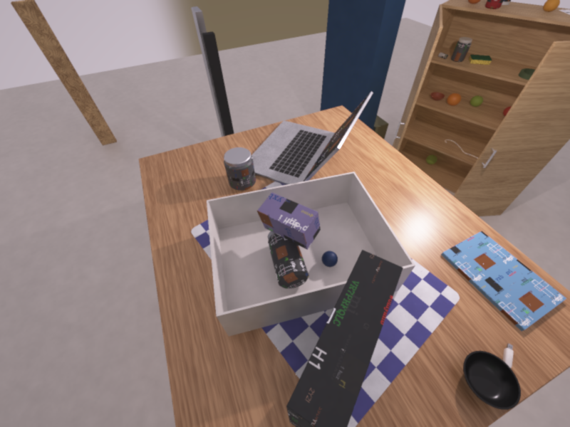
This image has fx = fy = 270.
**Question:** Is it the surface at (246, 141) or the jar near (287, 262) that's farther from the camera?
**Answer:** the surface at (246, 141)

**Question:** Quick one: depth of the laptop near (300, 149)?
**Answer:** 97.6 cm

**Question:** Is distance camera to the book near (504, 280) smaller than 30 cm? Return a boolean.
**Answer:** false

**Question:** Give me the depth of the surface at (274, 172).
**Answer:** 89.8 cm

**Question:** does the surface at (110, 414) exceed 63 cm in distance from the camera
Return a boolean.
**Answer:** true

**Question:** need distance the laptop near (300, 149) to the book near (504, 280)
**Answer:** 69.8 cm

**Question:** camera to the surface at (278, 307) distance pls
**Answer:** 52.3 cm

